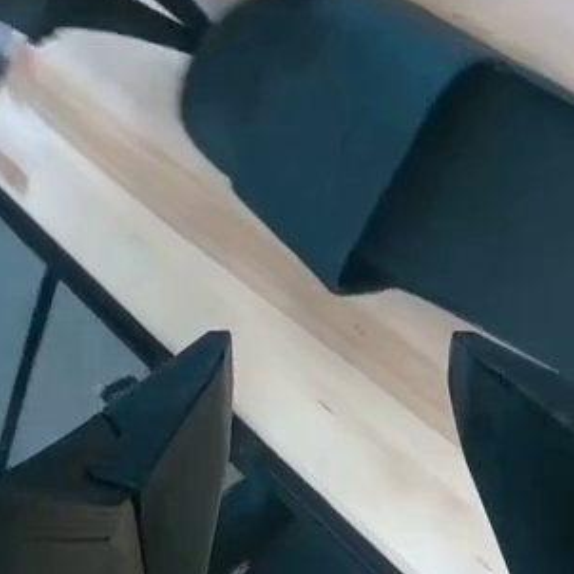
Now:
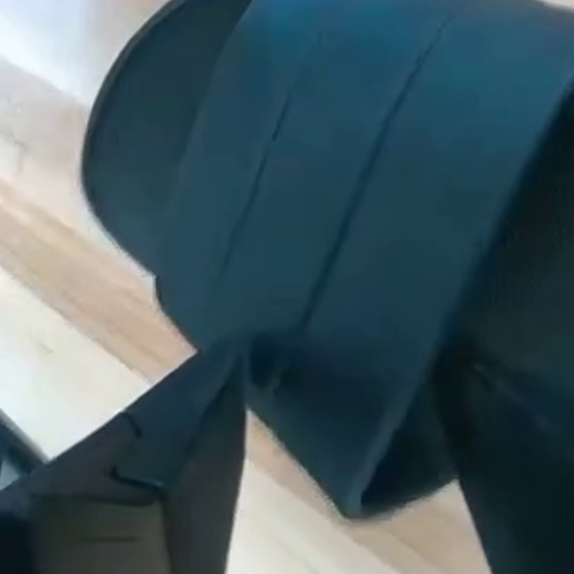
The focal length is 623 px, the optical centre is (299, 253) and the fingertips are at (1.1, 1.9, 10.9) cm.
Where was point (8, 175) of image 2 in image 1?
[121, 113]
